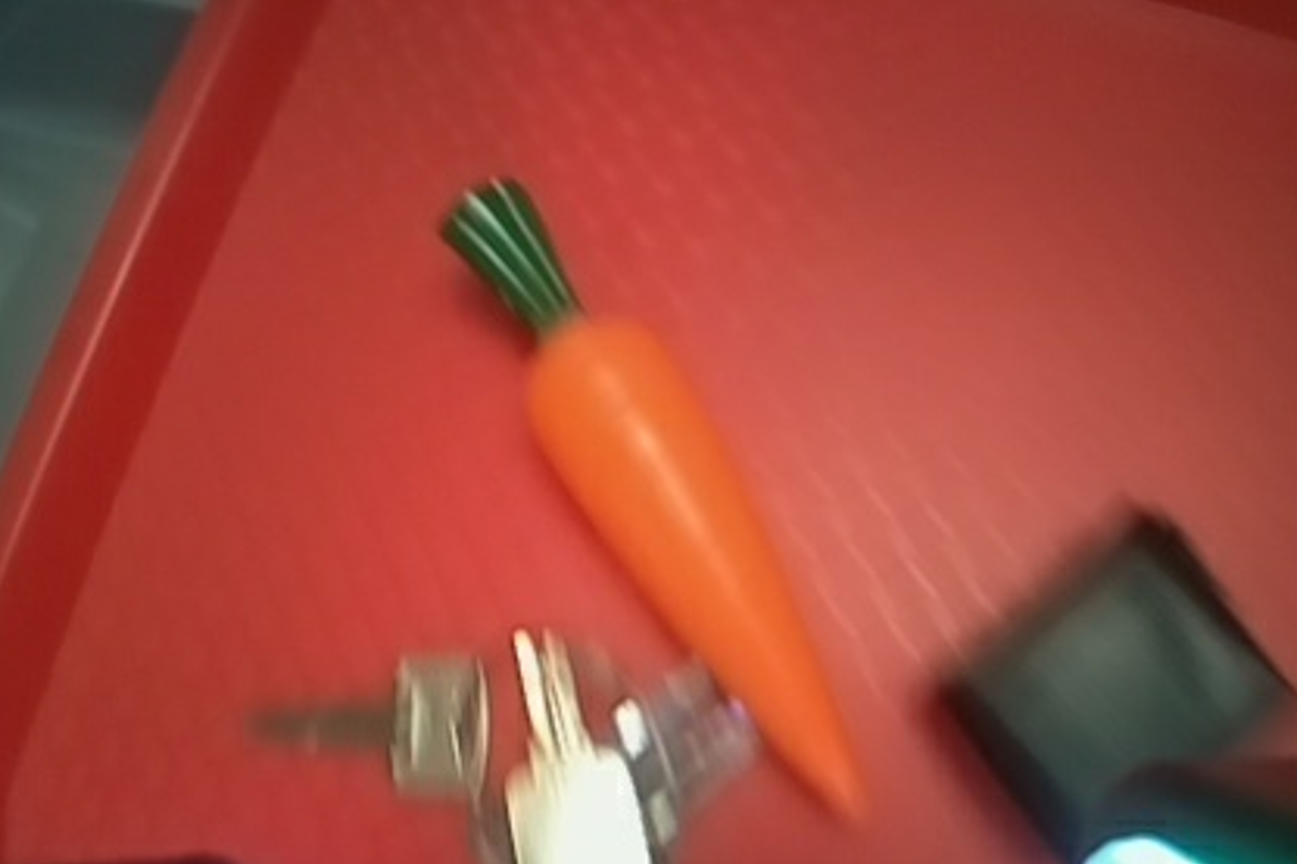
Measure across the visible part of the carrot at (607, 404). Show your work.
Real span ≈ 13.6 cm
Edges: (467, 193), (860, 783)
Apparent span = sqrt((860 - 467)^2 + (783 - 193)^2) = 709 px
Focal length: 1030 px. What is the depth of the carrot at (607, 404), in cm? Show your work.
Distance from the camera = focal length * real span / apparent span = 1030 * 13.6 / 709 = 19.8 cm
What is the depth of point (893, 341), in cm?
20.5
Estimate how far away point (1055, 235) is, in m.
0.207
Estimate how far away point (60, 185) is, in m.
0.266
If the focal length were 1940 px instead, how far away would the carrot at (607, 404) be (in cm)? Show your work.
Distance from the camera = focal length * real span / apparent span = 1940 * 13.6 / 709 = 37.2 cm
